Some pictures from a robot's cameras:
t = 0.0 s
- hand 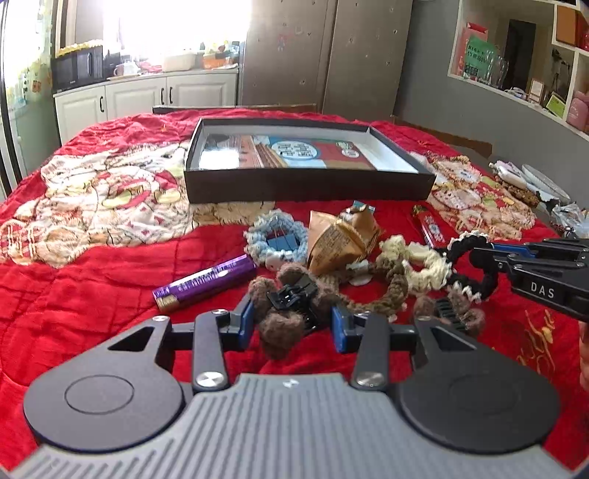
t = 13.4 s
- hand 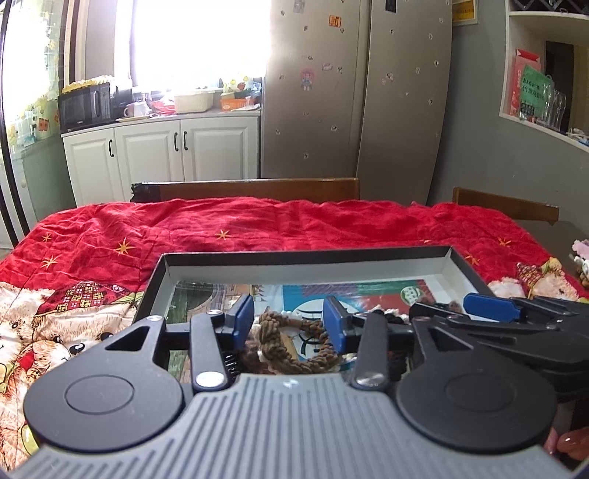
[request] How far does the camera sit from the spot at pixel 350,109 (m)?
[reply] 1.13 m.
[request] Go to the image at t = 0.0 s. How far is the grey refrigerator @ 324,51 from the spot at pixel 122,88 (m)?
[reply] 1.28 m.
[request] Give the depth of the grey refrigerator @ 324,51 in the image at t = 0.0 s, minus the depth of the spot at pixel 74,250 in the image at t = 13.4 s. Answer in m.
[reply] 0.92 m.
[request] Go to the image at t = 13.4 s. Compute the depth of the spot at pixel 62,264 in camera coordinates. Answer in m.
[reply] 0.26 m.
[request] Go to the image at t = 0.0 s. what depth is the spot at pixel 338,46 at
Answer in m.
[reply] 1.20 m.
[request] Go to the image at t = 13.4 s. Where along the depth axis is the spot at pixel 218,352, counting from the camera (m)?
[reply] 0.07 m.
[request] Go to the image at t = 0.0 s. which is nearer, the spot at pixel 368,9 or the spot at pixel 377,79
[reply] The spot at pixel 368,9.
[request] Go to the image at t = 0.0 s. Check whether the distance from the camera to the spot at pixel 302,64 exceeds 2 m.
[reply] No.
